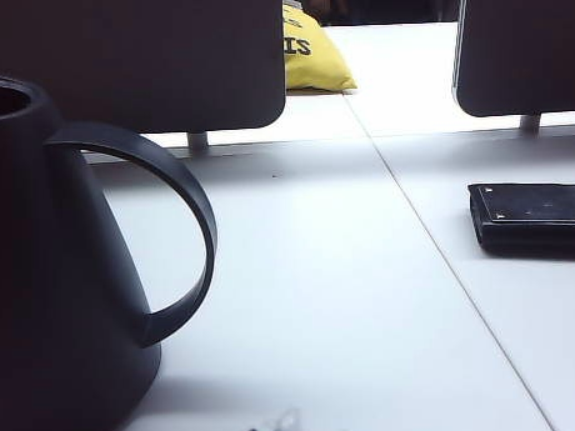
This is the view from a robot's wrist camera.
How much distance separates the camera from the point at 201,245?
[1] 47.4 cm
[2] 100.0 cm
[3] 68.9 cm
1
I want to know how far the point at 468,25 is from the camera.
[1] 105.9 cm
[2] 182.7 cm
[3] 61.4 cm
3
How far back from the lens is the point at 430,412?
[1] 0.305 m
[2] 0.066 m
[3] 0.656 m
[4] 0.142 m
1
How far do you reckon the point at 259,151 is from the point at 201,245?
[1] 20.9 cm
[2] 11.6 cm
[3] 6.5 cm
1
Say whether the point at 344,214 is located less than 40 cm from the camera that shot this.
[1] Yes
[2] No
2
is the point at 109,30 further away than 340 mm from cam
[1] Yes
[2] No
1
